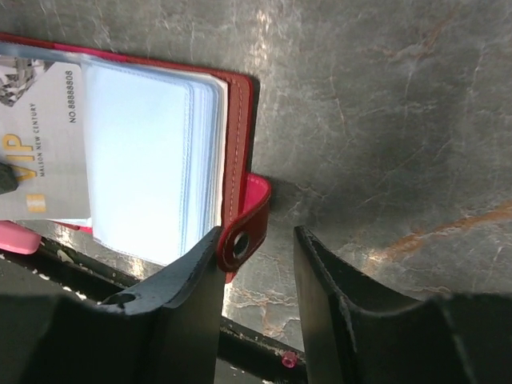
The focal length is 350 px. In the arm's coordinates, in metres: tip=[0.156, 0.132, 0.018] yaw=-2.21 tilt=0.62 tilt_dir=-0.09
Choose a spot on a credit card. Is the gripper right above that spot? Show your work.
Credit card: pixel (14, 136)
Going straight down, the gripper lands at: (270, 221)
Offset right in the image ≈ -0.121 m
Offset up in the image ≈ 0.037 m
Image right, in the arm's axes = (cos(yaw), sin(yaw)) = (cos(-2.21), sin(-2.21)) = (-0.597, -0.803)
Image up, in the arm's axes = (-sin(yaw), cos(yaw)) = (0.803, -0.597)
Move = offset right · image right + offset up · image up = -0.121 · (-0.597, -0.803) + 0.037 · (0.803, -0.597) = (0.102, 0.075) m
New position = tip + move = (0.156, 0.132) + (0.102, 0.075) = (0.258, 0.207) m
Length of the move = √(0.102² + 0.075²) = 0.127 m
Lined up (within 0.02 m)? 0.127 ≥ 0.02, so no
